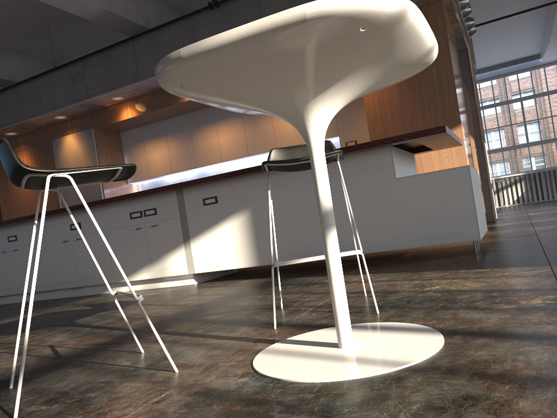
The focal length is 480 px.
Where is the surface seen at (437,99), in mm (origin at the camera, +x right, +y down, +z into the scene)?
(1600, -1388, 5564)

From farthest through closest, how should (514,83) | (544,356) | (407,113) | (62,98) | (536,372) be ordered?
(514,83), (62,98), (407,113), (544,356), (536,372)

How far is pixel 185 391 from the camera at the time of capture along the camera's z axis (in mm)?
1395

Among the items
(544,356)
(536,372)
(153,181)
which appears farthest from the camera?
(153,181)

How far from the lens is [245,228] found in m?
4.29

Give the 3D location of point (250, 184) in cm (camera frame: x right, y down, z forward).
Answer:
(-43, -31, 424)

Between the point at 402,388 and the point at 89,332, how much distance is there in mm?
2113

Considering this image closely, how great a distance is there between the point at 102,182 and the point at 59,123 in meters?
7.16

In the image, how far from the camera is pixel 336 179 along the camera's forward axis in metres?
3.91

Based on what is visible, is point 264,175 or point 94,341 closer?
point 94,341

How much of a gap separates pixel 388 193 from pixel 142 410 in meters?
2.79

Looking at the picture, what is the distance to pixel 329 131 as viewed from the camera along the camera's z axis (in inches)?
265

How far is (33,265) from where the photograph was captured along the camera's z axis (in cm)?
545

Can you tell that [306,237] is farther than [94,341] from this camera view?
Yes

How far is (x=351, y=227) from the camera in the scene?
95.4 inches

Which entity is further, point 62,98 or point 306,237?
point 62,98

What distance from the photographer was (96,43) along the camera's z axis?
8205 millimetres

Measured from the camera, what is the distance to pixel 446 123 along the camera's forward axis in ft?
18.2

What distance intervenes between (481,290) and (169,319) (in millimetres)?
1674

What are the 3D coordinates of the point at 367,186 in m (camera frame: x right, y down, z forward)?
(0.54, -0.26, 3.81)

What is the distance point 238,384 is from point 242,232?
296 cm

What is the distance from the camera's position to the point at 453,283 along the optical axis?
8.21 ft

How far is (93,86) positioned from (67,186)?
5.95m
